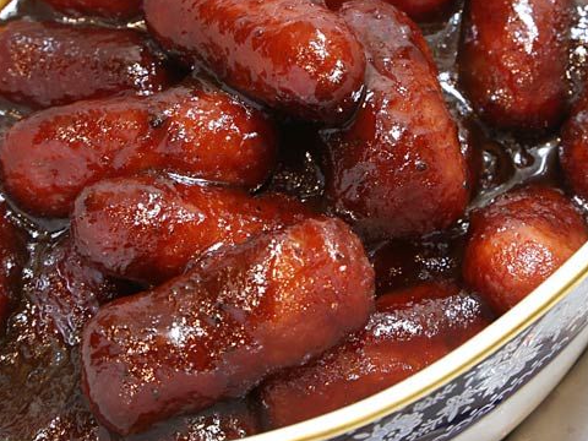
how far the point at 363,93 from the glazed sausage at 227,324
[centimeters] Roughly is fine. Approximately 4 centimeters.
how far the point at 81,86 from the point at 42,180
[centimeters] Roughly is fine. Approximately 2 centimeters.
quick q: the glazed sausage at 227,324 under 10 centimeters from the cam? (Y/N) N
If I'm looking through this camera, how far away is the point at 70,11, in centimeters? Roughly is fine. It's roughly 34 centimeters from the lens.
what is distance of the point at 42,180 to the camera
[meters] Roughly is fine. 0.30 meters from the camera.
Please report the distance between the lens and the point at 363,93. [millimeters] I'd estimate 297 millimeters.
